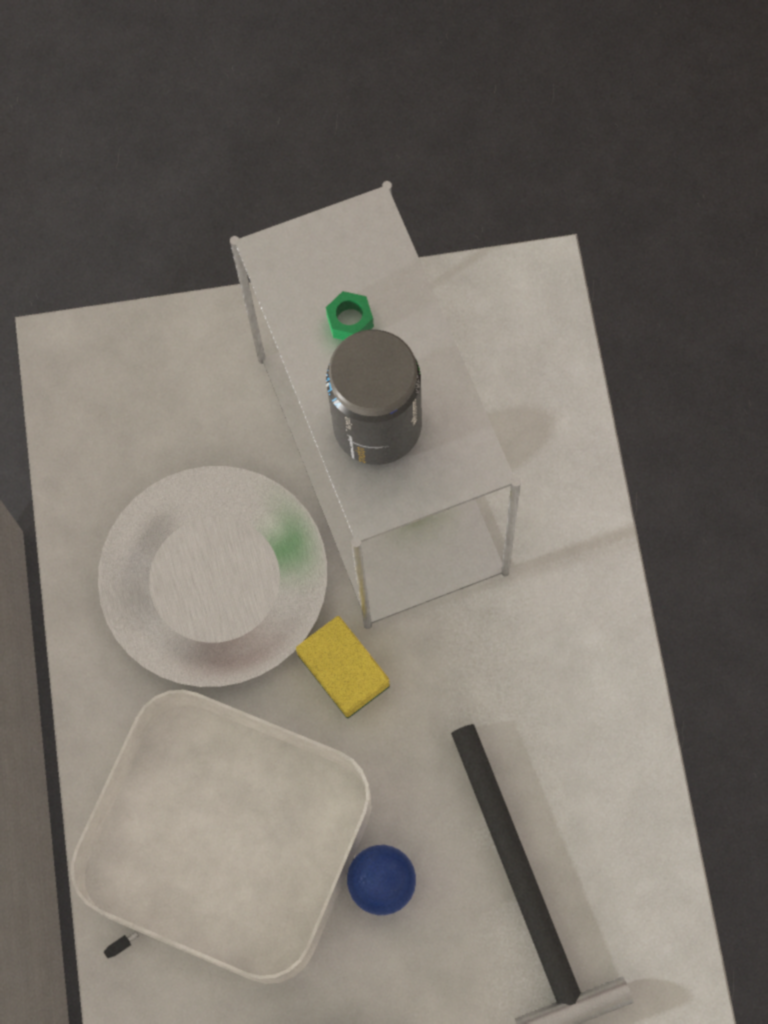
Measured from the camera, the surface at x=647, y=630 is 1.9 m away.
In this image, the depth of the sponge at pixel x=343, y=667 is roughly 1.9 m.
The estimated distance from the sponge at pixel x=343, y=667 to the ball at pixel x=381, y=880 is 0.2 m.
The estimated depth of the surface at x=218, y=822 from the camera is 1.9 m.
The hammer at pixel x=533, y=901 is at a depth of 1.8 m.
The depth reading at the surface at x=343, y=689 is 1.9 m.
